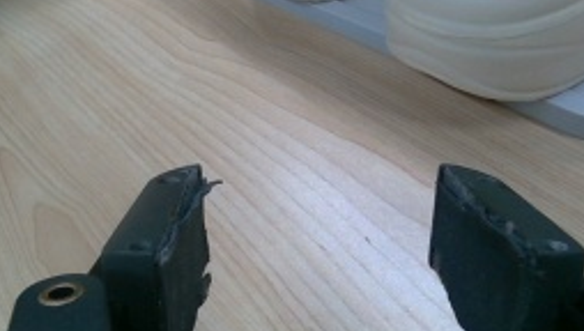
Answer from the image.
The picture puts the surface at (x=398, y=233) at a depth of 0.190 m.
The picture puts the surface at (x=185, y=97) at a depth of 0.264 m.
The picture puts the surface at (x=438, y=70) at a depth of 0.189 m.
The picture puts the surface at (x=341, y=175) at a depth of 0.211 m.
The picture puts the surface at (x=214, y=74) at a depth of 0.268 m.
